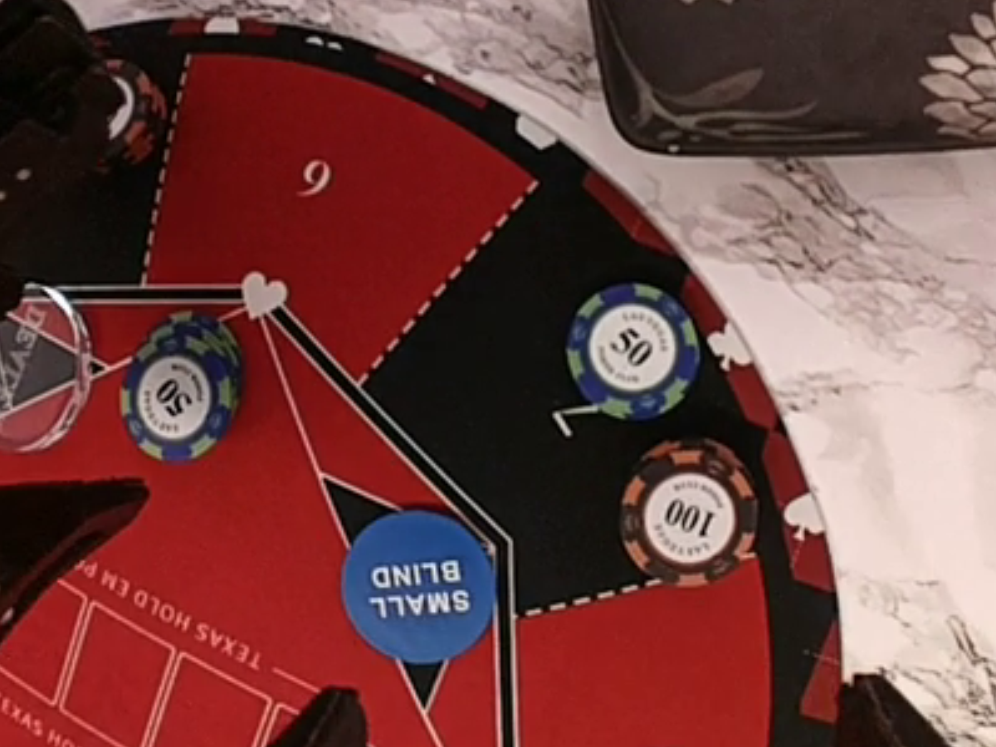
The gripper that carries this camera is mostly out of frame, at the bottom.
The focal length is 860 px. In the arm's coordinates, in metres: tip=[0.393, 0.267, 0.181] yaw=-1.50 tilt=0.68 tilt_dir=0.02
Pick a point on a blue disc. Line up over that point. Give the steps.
Blue disc: pixel (419, 573)
Going straight down, the gripper lands at: (580, 583)
Error right in the image ~ -0.050 m
Error up in the image ~ 0.004 m
Image right, in the arm's axes = (cos(yaw), sin(yaw)) = (cos(-1.50), sin(-1.50)) = (0.071, -0.997)
Image up, in the arm's axes = (-sin(yaw), cos(yaw)) = (0.997, 0.071)
Move = error right * image right + error up * image up = -0.050 * (0.071, -0.997) + 0.004 * (0.997, 0.071) = (0.000, 0.050) m
New position = tip + move = (0.393, 0.267) + (0.000, 0.050) = (0.393, 0.317) m
Distance to move = sqrt(0.000**2 + 0.050**2) = 0.050 m
Lined up before moving (within 0.02 m)? 0.050 >= 0.02, so no
